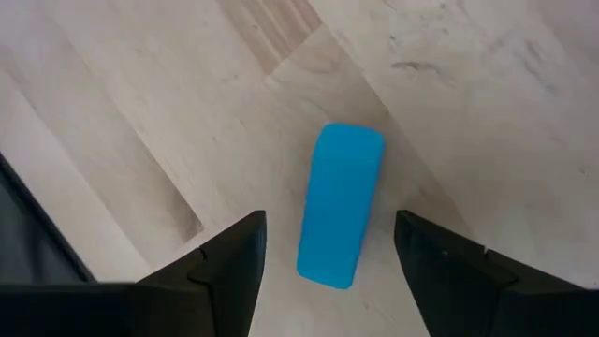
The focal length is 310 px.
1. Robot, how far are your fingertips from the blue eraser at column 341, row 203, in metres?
0.014
